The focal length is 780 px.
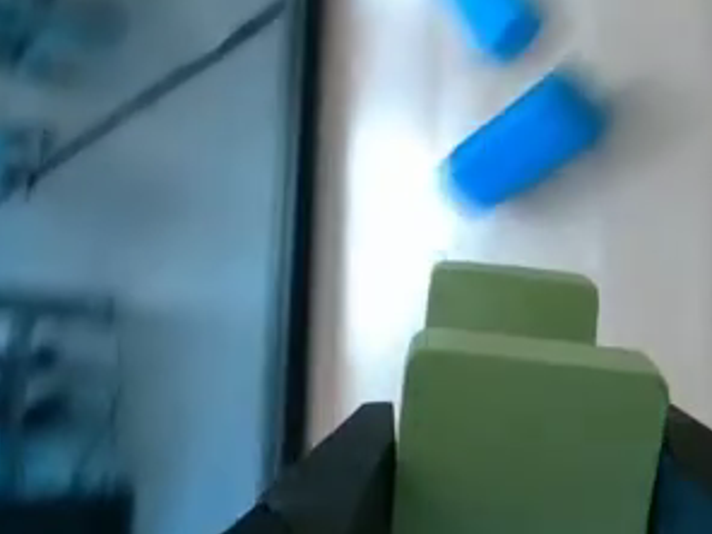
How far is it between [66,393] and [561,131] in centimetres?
303.5

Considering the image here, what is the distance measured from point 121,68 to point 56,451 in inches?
63.38

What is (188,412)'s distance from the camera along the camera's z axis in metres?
2.537

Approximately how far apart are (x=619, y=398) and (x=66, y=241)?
3885 mm

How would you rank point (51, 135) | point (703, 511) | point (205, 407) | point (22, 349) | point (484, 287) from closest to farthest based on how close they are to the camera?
1. point (703, 511)
2. point (484, 287)
3. point (205, 407)
4. point (22, 349)
5. point (51, 135)

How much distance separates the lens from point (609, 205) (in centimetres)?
28.8

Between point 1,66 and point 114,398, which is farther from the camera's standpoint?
point 1,66

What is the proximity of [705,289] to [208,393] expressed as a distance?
230.5 cm

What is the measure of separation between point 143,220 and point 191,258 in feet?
1.551

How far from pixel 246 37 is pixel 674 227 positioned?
97.49 inches

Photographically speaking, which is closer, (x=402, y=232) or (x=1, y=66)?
(x=402, y=232)

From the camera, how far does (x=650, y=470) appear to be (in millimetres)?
83

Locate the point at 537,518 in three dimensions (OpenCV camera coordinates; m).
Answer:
(0.021, 0.028, 0.085)

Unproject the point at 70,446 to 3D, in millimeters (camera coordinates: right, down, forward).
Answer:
(-1056, 673, 2989)

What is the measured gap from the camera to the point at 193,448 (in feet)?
8.110

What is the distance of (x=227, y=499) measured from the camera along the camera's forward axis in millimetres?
2263

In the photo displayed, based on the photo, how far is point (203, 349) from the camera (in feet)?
8.284

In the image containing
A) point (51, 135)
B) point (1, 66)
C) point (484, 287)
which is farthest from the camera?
point (51, 135)

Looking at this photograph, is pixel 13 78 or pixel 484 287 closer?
pixel 484 287

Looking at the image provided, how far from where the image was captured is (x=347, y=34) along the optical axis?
45.1 cm

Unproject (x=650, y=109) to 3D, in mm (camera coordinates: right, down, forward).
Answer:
(109, -58, 280)

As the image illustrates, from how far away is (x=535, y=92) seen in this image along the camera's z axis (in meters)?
0.290

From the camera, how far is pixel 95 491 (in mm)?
2824
